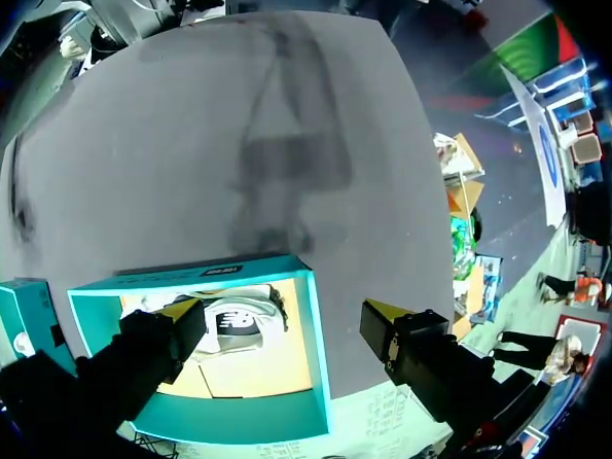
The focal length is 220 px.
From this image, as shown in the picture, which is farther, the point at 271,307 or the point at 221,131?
the point at 221,131

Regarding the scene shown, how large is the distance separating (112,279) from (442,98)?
2474mm

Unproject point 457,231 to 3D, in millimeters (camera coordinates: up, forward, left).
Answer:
(-13, 933, -786)

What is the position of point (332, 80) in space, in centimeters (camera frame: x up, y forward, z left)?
(31.2, 38.0, -6.1)

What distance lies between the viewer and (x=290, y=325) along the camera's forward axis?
1.181 ft

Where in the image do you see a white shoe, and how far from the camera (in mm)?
(234, 324), 298 mm

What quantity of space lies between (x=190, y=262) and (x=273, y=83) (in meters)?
0.37

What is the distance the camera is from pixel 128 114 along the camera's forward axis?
0.986ft

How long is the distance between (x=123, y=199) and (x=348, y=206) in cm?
42.9

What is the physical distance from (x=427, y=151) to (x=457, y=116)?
1.86 m

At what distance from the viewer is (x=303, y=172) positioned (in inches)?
14.51

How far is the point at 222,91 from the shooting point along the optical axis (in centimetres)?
34.0

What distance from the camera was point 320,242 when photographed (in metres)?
0.37

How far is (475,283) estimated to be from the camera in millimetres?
1107

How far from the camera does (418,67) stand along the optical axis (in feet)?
4.84

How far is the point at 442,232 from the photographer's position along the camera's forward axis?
1.398 ft

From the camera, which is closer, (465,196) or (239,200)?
(239,200)

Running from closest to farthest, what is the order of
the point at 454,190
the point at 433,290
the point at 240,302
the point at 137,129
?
1. the point at 240,302
2. the point at 137,129
3. the point at 433,290
4. the point at 454,190
